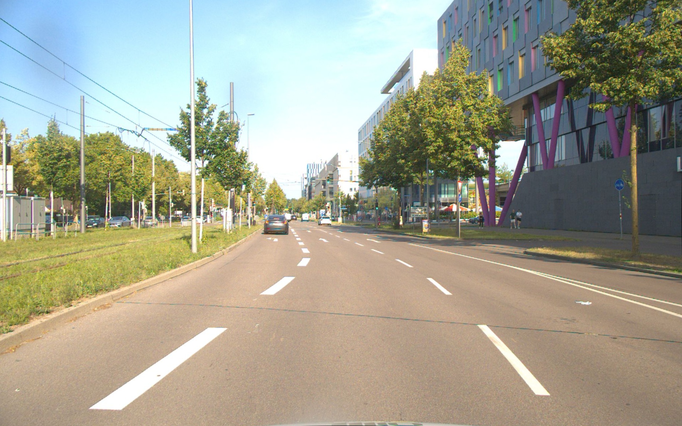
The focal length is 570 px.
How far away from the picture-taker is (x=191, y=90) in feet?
63.0

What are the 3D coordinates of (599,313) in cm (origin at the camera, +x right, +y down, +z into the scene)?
(379, 148, 860)

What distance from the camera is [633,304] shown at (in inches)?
374

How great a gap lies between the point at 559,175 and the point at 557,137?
585 cm

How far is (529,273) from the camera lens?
47.0ft

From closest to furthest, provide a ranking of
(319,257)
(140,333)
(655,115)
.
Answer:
(140,333), (319,257), (655,115)

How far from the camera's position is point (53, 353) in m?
5.89

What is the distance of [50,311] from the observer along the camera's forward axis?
25.0 feet

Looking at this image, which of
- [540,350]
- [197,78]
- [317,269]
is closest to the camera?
[540,350]

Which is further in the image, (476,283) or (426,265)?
(426,265)

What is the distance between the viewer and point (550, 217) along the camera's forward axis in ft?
160

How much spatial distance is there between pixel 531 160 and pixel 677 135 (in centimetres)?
2808

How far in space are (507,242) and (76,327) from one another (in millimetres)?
25180

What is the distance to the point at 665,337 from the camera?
6895 mm

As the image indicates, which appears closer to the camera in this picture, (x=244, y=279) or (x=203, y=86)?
(x=244, y=279)

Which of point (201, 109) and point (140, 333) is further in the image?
point (201, 109)

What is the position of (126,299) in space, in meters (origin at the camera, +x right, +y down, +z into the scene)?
(-3.61, 1.40, 9.44)

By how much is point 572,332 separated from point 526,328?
543 millimetres

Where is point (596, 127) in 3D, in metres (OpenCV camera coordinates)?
(19.56, -6.14, 44.82)

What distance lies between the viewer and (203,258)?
52.0 feet

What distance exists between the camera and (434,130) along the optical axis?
37.7 metres

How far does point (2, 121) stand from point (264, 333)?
194 ft

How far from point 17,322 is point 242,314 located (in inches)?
109
